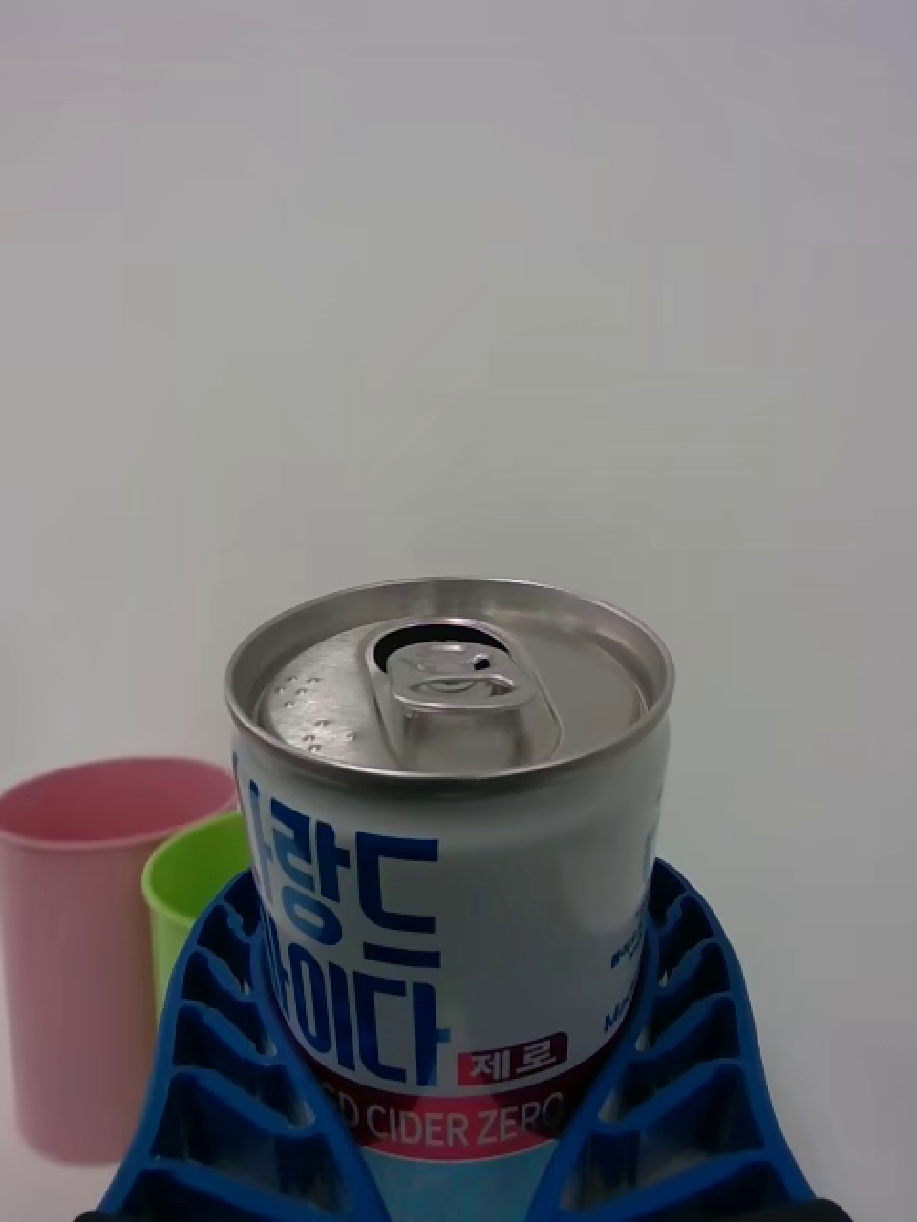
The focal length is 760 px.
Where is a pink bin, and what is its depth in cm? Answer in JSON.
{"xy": [75, 927], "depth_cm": 45.5}
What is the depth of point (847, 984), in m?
0.47
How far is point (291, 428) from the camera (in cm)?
59.9
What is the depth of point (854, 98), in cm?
45.9
